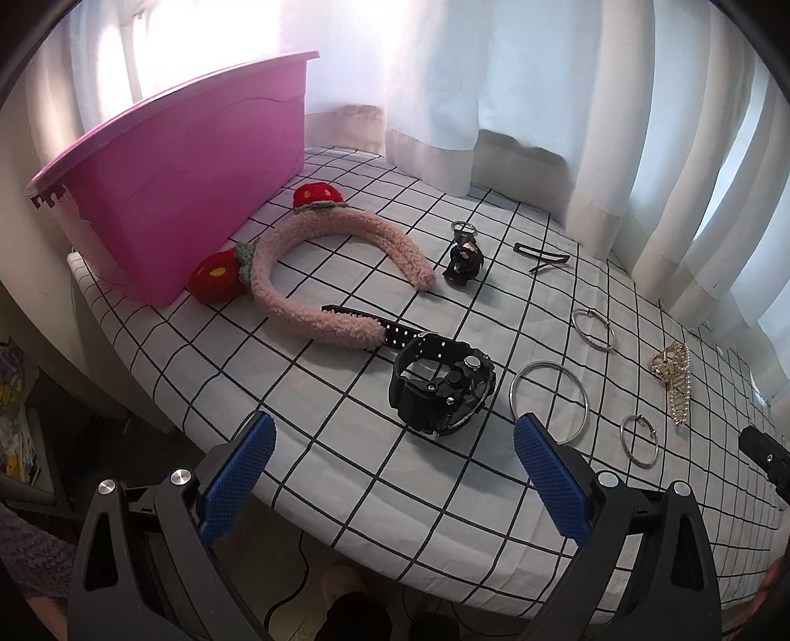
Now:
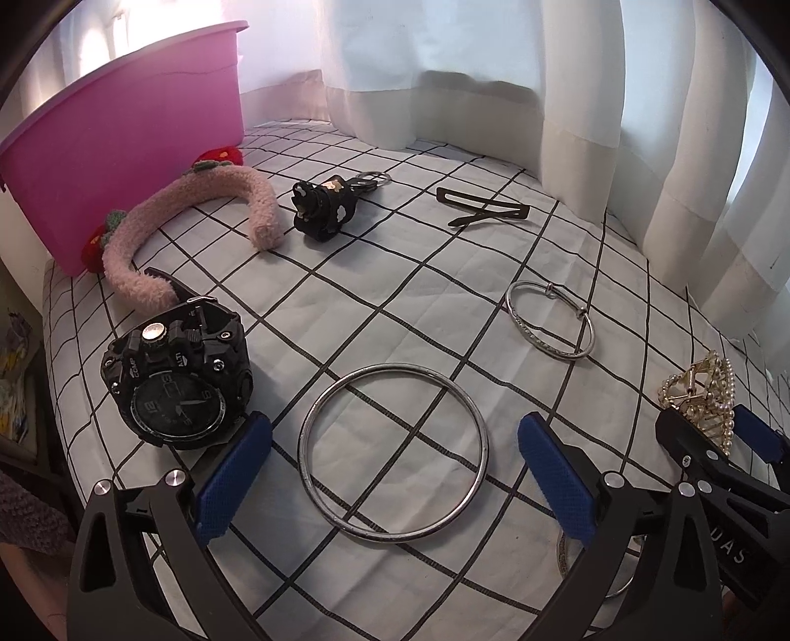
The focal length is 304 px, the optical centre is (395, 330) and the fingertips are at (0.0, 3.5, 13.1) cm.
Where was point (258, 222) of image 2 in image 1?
[426, 272]
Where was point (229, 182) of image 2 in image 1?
[351, 223]
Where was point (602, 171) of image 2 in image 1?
[611, 230]
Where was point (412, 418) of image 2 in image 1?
[552, 387]
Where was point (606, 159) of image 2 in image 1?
[615, 223]
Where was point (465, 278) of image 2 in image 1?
[550, 310]
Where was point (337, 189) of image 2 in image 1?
[475, 250]
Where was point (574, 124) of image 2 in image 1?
[599, 201]
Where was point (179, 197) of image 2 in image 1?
[299, 232]
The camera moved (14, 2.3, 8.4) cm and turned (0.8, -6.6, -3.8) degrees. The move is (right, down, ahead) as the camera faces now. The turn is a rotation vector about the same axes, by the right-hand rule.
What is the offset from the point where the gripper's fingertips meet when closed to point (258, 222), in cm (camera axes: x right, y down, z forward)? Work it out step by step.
Same point in image 1: (426, 272)
Lens distortion: too large to triangulate
Estimated depth ≈ 16.3 cm
Right of the camera ≈ -8.3 cm
Down from the camera ≈ -6.5 cm
From the fingertips = (right, down, depth) - fingertips = (-8.3, -6.5, 16.3) - (0.0, 3.5, 13.1) = (-8.3, -10.0, 3.2) cm
Would the fingertips close on that exact spot? no
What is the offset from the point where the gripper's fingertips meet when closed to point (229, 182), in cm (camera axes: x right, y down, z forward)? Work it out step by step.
Same point in image 1: (351, 223)
Lens distortion: too large to triangulate
Estimated depth ≈ 20.9 cm
Right of the camera ≈ -14.2 cm
Down from the camera ≈ -12.7 cm
From the fingertips = (right, down, depth) - fingertips = (-14.2, -12.7, 20.9) - (0.0, 3.5, 13.1) = (-14.2, -16.2, 7.8) cm
Would the fingertips close on that exact spot? no
